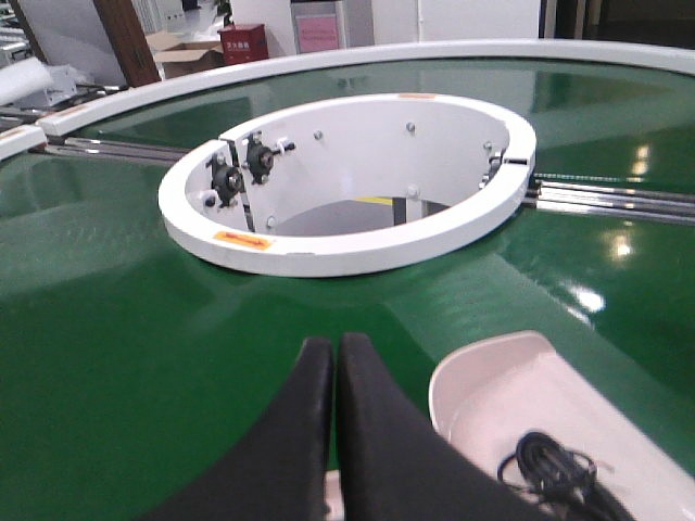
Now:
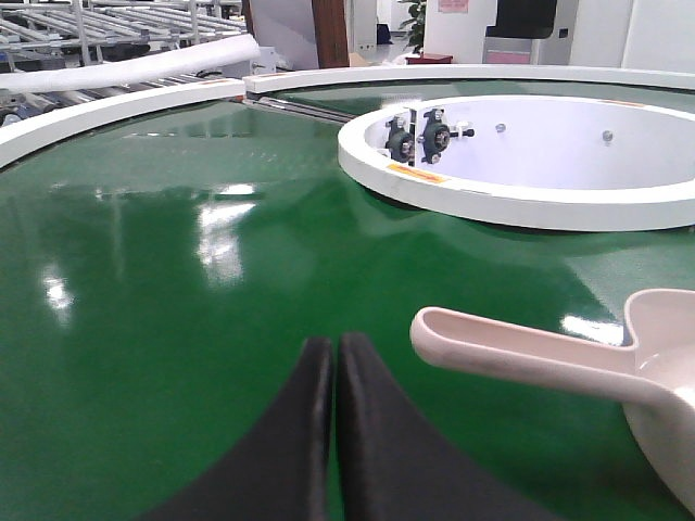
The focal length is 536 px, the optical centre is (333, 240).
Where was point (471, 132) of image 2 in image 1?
[292, 146]
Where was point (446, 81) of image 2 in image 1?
[259, 81]
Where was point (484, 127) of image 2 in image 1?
[303, 137]
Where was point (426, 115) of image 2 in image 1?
[245, 140]
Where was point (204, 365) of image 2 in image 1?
out of view
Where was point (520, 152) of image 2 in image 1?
[341, 154]
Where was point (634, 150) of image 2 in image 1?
[435, 138]
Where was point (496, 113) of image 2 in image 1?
[311, 123]
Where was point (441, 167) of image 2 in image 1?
[272, 186]
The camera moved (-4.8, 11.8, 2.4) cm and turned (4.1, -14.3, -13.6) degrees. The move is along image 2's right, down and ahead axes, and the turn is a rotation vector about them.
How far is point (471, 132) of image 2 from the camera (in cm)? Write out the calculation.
Same point in image 1: (292, 146)
Lens distortion: small
With the camera's turn undone = (292, 146) rotated by (-4.1, 14.3, 13.6) degrees = (444, 193)
Parallax in y = 193 - 132 = 61 px
Pixels from centre = 193 - 240 = -47 px
Depth = (focal length · move down - pixels from centre · move ahead) / parallax = (536 · 11.8 - (-47) · 2.4) / 61 = (6324.8 - (-112.8)) / 61 = 6437.6 / 61 = 105.5 cm
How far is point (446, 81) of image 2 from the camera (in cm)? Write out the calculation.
Same point in image 1: (259, 81)
Lens distortion: small
With the camera's turn undone = (259, 81) rotated by (-4.1, 14.3, 13.6) degrees = (427, 124)
Parallax in y = 124 - 81 = 43 px
Pixels from centre = 124 - 240 = -116 px
Depth = (focal length · move down - pixels from centre · move ahead) / parallax = (536 · 11.8 - (-116) · 2.4) / 43 = (6324.8 - (-278.4)) / 43 = 6603.2 / 43 = 153.6 cm
